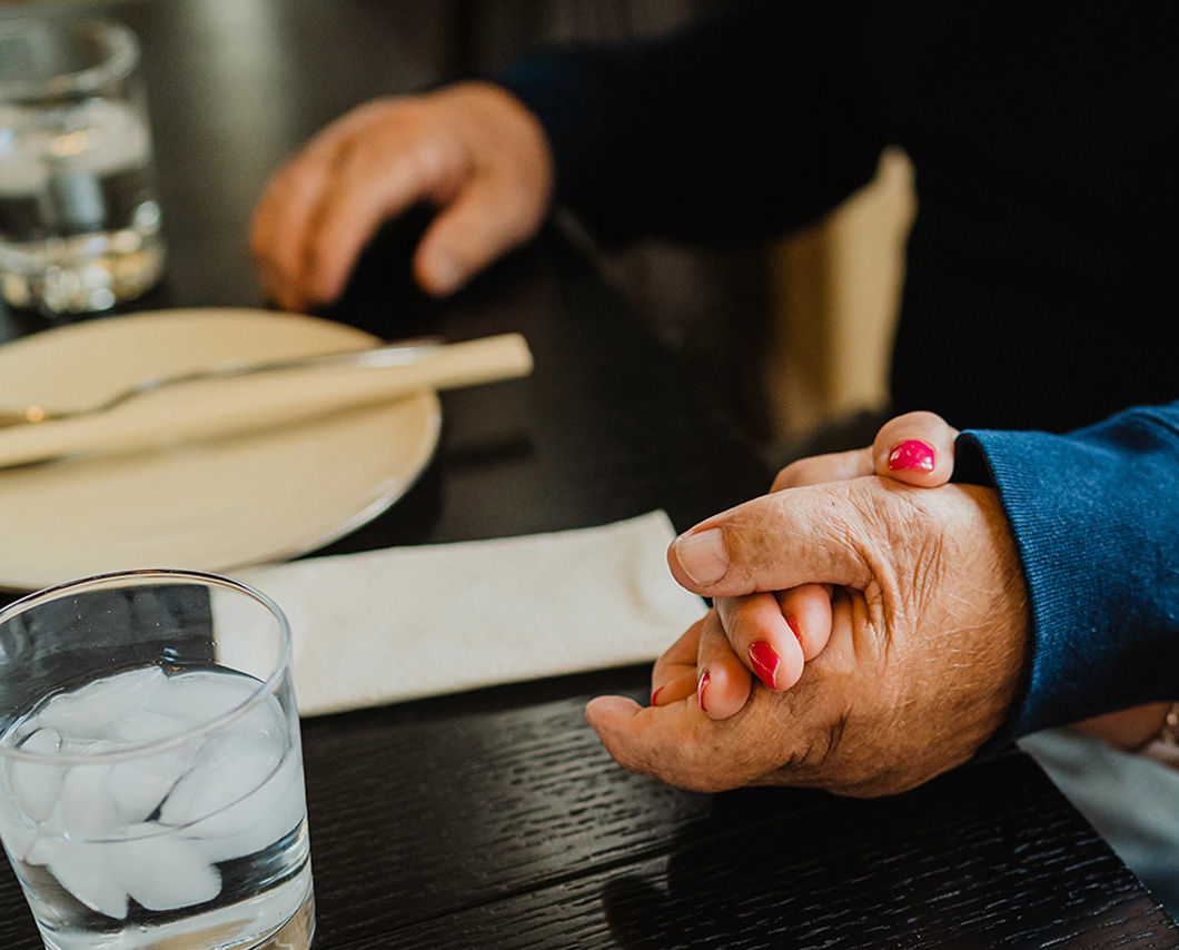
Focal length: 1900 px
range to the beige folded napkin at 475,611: 0.625 metres.
